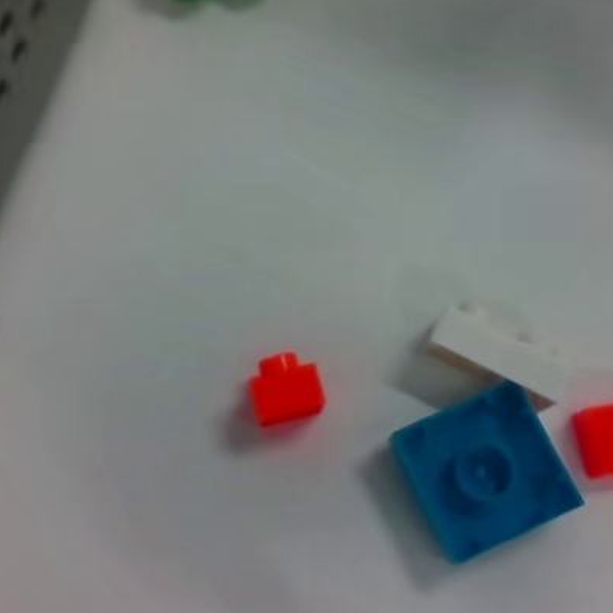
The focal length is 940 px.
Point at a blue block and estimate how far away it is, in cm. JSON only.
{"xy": [484, 471], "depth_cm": 21.2}
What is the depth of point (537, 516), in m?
0.210
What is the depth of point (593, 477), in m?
0.219
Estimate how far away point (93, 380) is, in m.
0.225
